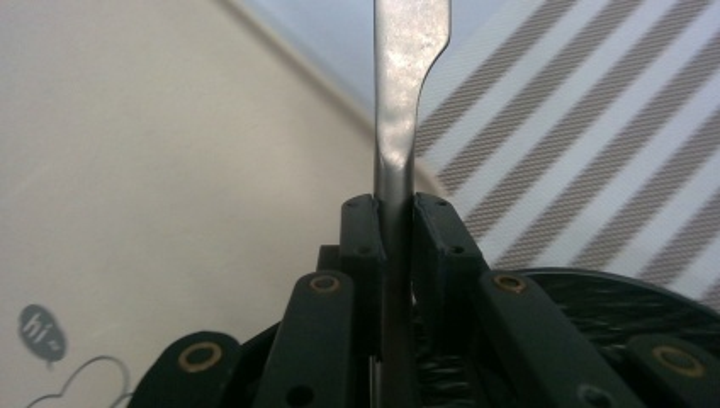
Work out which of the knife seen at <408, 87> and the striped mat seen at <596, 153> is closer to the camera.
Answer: the knife
